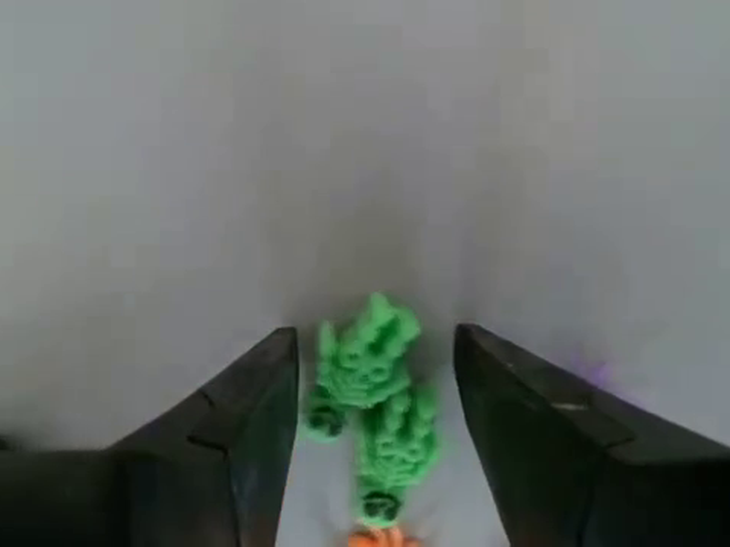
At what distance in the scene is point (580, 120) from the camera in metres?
0.100

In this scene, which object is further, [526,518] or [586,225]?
[586,225]

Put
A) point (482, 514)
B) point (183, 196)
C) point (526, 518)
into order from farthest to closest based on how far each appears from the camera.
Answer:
point (482, 514) → point (183, 196) → point (526, 518)

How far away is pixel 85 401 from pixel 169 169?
0.061 metres

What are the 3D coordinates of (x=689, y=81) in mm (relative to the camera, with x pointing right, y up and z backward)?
(61, 36, -98)

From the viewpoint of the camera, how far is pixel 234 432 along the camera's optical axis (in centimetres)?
6.2

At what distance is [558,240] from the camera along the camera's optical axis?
4.16 inches

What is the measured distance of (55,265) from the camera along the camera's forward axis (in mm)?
107

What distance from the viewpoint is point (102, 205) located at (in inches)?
4.06

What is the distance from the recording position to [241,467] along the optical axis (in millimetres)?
61

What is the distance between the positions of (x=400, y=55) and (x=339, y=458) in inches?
3.57

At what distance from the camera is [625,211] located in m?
0.104

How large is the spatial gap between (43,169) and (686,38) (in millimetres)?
130

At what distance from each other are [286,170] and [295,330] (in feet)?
0.116

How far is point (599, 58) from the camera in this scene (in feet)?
0.317

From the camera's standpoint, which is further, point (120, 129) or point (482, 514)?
point (482, 514)

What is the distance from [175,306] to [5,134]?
0.167 ft

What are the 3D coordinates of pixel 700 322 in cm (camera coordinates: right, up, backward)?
(7.1, -1.1, -11.0)

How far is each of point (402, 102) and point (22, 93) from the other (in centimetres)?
7.8

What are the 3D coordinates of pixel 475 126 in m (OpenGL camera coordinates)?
(0.022, 0.029, -0.100)

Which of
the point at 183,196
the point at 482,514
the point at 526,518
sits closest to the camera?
the point at 526,518

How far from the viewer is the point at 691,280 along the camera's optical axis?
0.108 meters

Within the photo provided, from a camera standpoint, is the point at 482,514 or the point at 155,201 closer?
the point at 155,201
